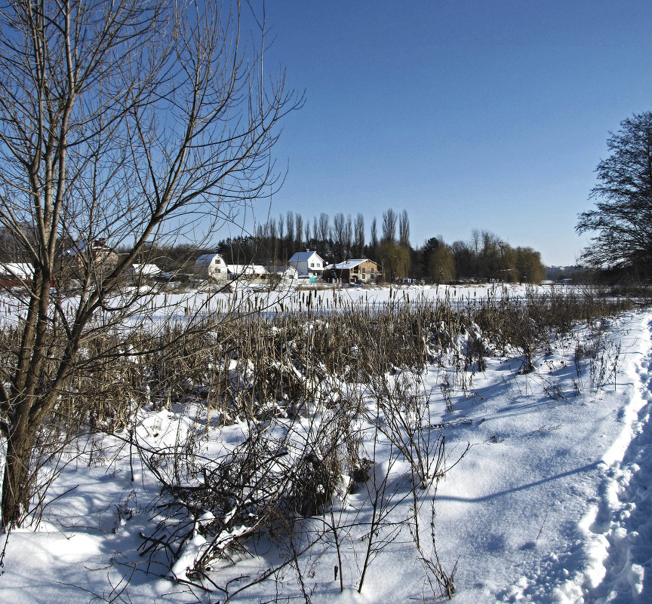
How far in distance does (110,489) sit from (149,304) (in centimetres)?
155

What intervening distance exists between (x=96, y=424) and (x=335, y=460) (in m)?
2.49

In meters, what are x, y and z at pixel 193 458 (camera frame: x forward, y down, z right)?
(3.11, 1.13, -0.95)

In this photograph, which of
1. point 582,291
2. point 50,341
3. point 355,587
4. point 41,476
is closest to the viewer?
point 355,587

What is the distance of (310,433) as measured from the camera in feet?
9.39

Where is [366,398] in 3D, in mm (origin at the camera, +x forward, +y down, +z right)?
(5402, 1209, 505)

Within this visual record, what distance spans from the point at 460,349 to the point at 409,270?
1516 inches

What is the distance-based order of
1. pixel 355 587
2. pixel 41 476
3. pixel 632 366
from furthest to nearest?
pixel 632 366 > pixel 41 476 > pixel 355 587

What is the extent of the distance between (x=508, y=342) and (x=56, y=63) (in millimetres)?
8573

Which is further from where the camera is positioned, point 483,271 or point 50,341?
point 483,271

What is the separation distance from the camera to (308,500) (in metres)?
2.77

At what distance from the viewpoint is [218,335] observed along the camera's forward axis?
3602 mm

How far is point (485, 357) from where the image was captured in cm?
807

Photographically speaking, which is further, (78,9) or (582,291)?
(582,291)

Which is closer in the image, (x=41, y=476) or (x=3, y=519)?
(x=3, y=519)

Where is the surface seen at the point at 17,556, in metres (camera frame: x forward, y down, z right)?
(2.19, 1.29, -1.56)

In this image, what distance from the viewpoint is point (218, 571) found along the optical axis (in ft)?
7.61

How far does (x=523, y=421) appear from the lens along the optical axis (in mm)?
3771

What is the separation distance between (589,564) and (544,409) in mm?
2297

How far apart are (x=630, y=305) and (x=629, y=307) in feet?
0.85

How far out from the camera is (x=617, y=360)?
5.64 m

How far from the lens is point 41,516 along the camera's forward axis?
2.56 meters

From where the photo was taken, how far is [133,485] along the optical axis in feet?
10.5
